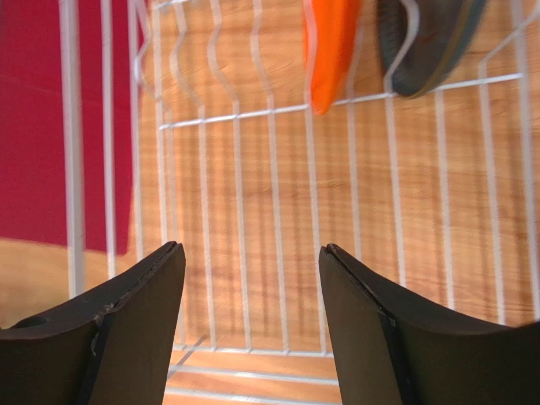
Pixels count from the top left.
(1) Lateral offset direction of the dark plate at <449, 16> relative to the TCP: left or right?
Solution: Right
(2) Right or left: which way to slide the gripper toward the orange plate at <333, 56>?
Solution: Right
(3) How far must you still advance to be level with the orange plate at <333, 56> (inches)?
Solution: 4.7 in
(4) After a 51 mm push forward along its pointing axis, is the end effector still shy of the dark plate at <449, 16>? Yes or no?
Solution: Yes
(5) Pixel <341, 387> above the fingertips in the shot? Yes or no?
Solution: No
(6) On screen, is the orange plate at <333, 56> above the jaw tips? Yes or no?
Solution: Yes
